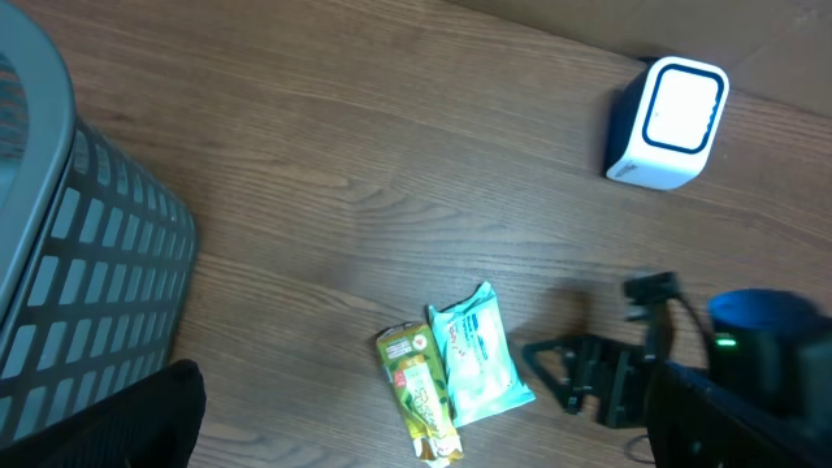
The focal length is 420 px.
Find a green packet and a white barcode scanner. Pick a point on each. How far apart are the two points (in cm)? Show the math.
Green packet: pixel (406, 343), depth ≈ 41.5 cm
White barcode scanner: pixel (671, 103), depth ≈ 43.8 cm
Gap across the image ≈ 37.0 cm
Depth gap = 43.8 − 41.5 = 2.3 cm
Distance = √(gap across the image² + depth gap²) = √(37.0² + 2.3²) = 37.1 cm
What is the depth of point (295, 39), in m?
0.50
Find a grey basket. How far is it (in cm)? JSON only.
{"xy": [96, 226], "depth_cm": 24.9}
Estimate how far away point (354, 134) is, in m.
0.49
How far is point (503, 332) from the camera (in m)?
0.47
